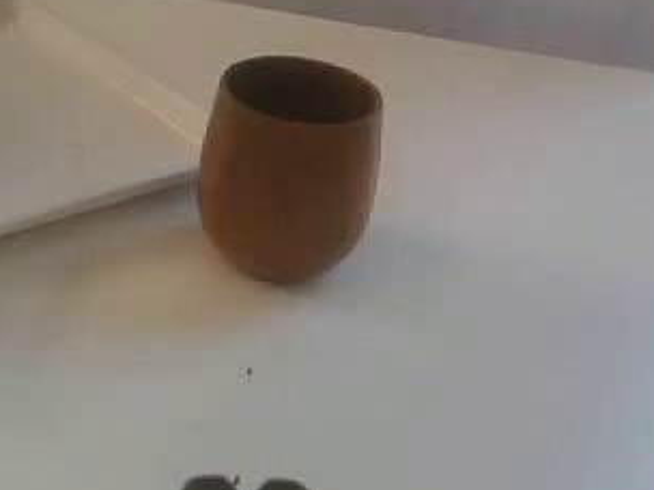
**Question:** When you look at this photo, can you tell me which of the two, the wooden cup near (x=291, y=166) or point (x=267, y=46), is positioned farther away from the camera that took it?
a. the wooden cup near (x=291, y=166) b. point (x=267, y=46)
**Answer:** b.

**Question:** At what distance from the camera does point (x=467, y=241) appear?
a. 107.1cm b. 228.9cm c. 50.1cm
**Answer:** c.

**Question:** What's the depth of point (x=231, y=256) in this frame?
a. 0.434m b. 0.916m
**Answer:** a.

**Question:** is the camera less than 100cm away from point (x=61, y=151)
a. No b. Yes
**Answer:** b.

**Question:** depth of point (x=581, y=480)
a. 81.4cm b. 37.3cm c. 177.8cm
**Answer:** b.

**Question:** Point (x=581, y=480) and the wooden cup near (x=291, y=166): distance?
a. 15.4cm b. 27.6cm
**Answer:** a.

